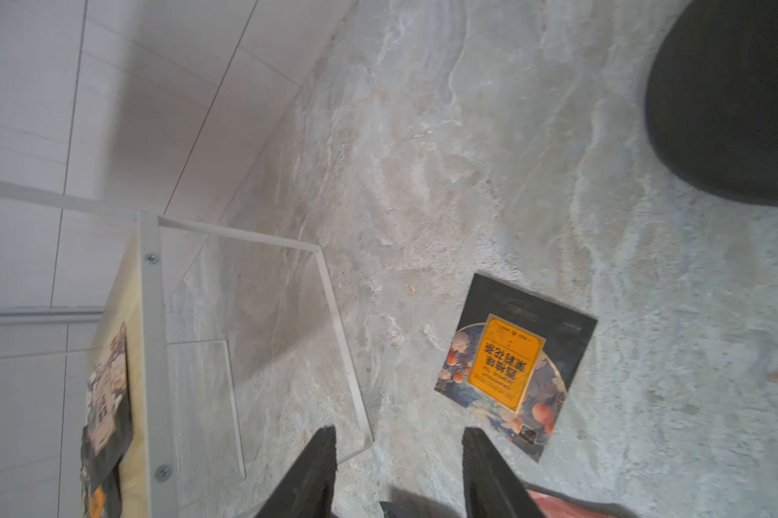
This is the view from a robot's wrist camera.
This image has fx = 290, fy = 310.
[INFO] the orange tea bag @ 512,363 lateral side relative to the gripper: right
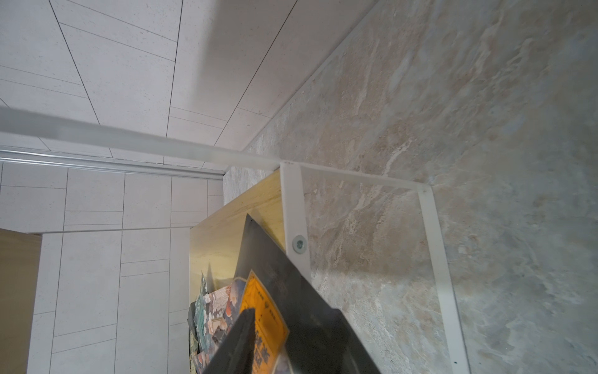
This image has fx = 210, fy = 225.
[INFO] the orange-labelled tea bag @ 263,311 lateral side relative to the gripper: left
